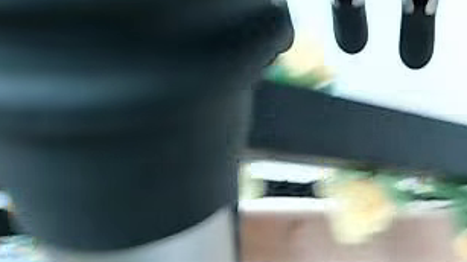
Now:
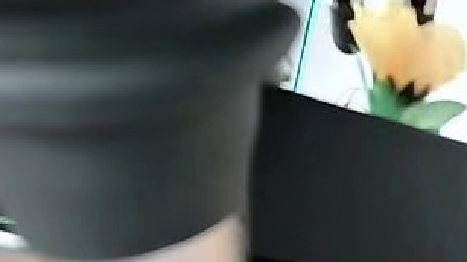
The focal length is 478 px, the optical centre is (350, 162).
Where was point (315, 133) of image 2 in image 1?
moved
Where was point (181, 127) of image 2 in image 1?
on the gripper
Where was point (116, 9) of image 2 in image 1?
on the gripper
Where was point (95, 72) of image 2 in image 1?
on the gripper
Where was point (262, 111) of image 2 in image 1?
on the gripper
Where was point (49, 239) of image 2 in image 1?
on the gripper
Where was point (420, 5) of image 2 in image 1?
on the gripper
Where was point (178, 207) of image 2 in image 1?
on the gripper
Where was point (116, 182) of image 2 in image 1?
on the gripper
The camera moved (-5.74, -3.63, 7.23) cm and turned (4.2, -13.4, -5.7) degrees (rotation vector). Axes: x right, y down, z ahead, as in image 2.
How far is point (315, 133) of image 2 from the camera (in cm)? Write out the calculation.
Same point in image 1: it moved, so can't triangulate
Depth ~ 10.5 cm
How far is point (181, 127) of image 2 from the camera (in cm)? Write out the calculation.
Same point in image 1: it moves with the camera, so can't triangulate
Depth ~ 5.4 cm
